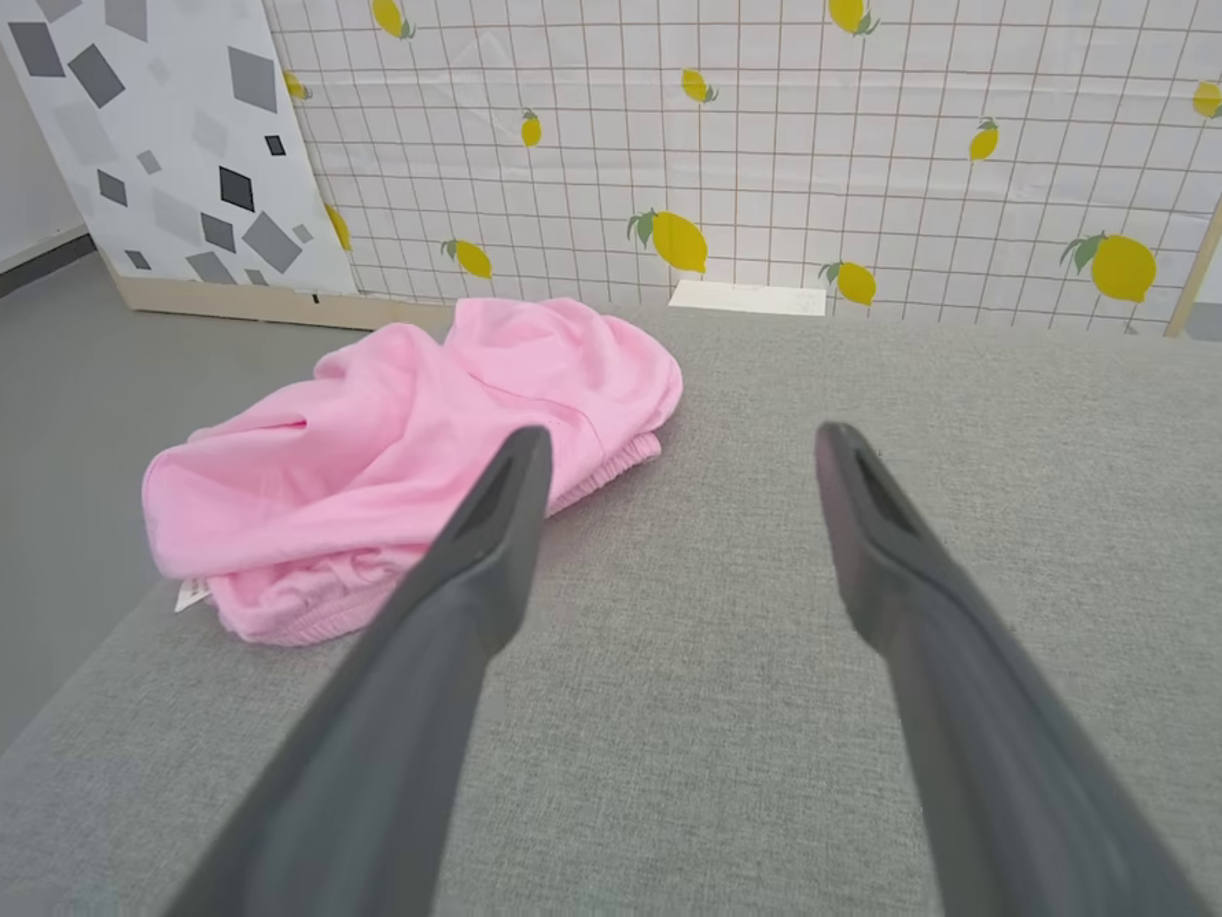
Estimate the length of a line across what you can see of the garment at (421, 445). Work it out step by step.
Actual size ~ 23.7 cm
Edges: (196, 577), (629, 324)
Apparent size = sqrt((629 - 196)**2 + (577 - 324)**2) = 501 px
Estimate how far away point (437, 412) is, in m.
0.266
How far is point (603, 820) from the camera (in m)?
0.206
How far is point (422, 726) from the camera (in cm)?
6.7
